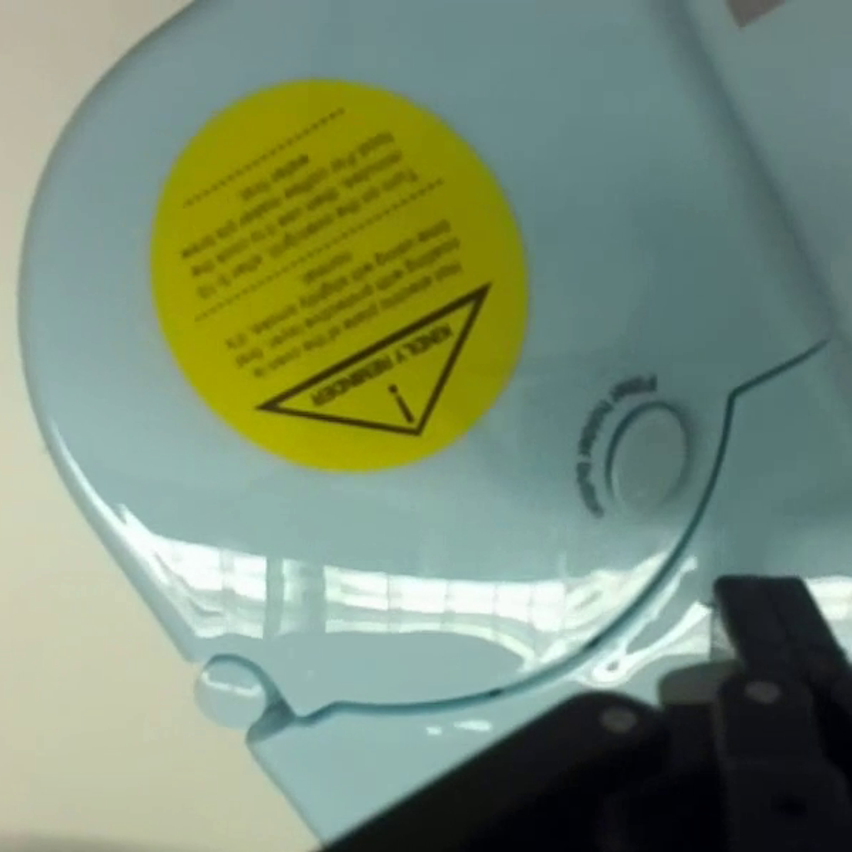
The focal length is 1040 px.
Along whichever side is longest, how long is the round button seen at <649, 449>? Answer in a sentence. Answer: Judging from the image, the round button seen at <649, 449> is about 20 millimeters long.
how far apart the round button seen at <649, 449> and the round yellow sticker seen at <340, 260>
Answer in a sentence. Answer: The estimated distance from the round yellow sticker seen at <340, 260> to the round button seen at <649, 449> is 63 millimeters.
What width must the gripper clear to close on the round yellow sticker? Answer in a sentence. Answer: The round yellow sticker has a width of 66 millimeters.
